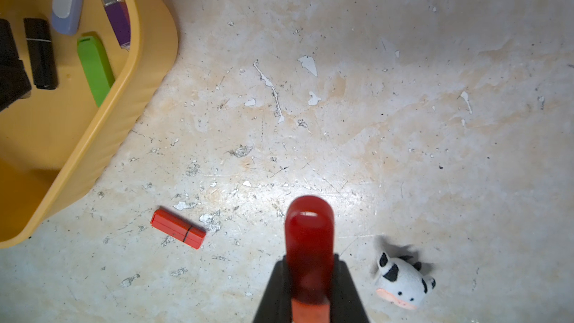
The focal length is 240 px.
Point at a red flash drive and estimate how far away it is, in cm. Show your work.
Position in the image: (167, 222)
Edge pixels: (153, 215), (202, 241)
Size in pixels = √((202 - 153)² + (241 - 215)²) = 55 px
Real size ≈ 5.6 cm
Depth = focal length × real size / size in pixels = 240 × 5.6 / 55 = 24.4 cm
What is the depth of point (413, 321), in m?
0.263
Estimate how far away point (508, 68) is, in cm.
20.6
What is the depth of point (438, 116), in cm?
21.7
